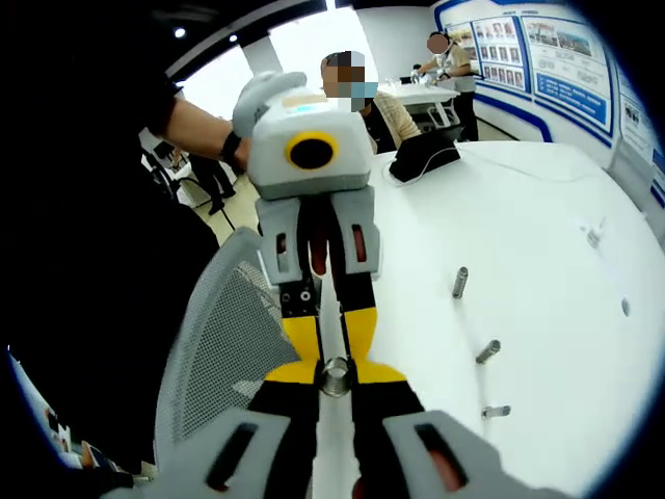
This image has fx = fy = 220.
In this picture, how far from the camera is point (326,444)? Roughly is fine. Around 19 centimetres.
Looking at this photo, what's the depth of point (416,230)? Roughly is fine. Roughly 39 centimetres from the viewpoint.
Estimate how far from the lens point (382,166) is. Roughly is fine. The depth is 59 centimetres.
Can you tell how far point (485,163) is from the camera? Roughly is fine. The camera is 48 centimetres from point (485,163).
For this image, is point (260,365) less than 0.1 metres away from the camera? No
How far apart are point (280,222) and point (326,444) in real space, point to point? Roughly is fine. Somewhere around 26 centimetres.
